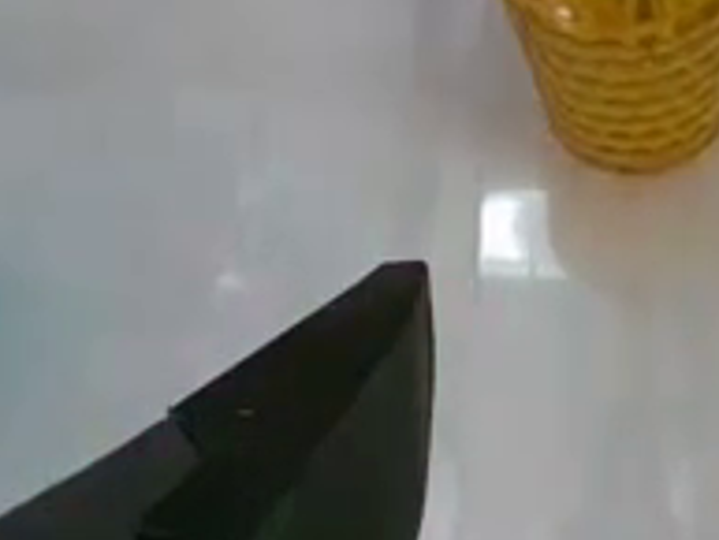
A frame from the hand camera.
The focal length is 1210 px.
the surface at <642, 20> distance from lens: 30.3 cm.
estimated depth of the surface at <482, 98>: 39.4 cm.
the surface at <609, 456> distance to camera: 32.5 cm.
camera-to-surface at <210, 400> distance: 8.0 cm.
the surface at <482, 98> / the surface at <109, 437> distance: 15.3 cm.
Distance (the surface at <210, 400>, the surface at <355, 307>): 1.8 cm.
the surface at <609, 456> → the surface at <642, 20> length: 11.6 cm.
